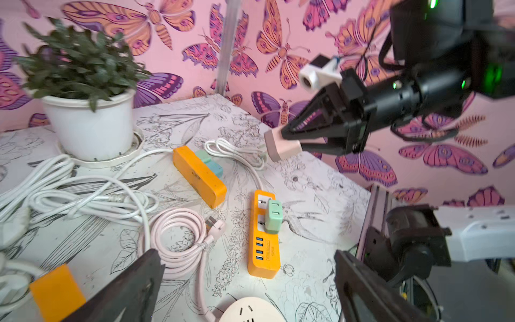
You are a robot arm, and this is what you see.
Is the fingertip distance to the mint green plug at column 274, row 208 shorter than 50 cm?

Yes

